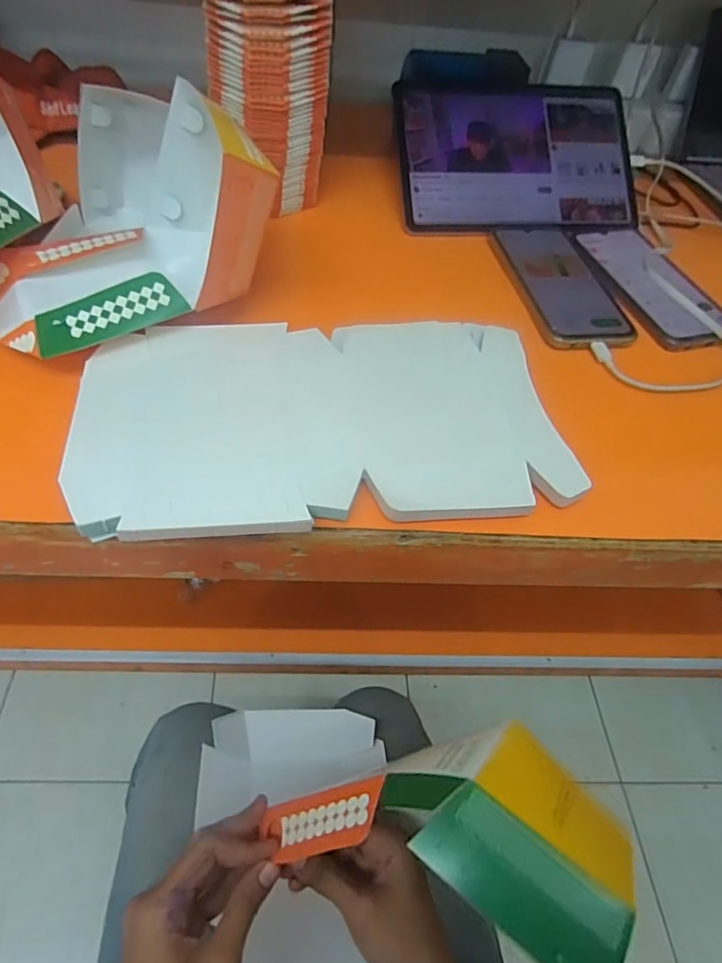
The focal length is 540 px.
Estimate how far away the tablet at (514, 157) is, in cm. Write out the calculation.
Edges: (398, 153), (629, 153)
Actual span parallel to the image plane ~ 24.0 cm
Span in pixels = 629 - 398 = 231 px
Distance from the camera = focal length * actual span / span in pixels = 540 * 24.0 / 231 = 56.1 cm
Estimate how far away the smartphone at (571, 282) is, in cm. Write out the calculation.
Edges: (492, 233), (634, 339)
Actual span parallel to the image plane ~ 16.3 cm
Span in pixels = sqrt((634 - 492)**2 + (339 - 233)**2) = 177 px
Distance from the camera = focal length * actual span / span in pixels = 540 * 16.3 / 177 = 49.7 cm
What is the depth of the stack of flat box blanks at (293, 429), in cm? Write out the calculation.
Edges: (57, 478), (571, 449)
Actual span parallel to the image plane ~ 35.3 cm
Span in pixels = sqrt((571 - 57)**2 + (478 - 449)**2) = 515 px
Distance from the camera = focal length * actual span / span in pixels = 540 * 35.3 / 515 = 37.0 cm
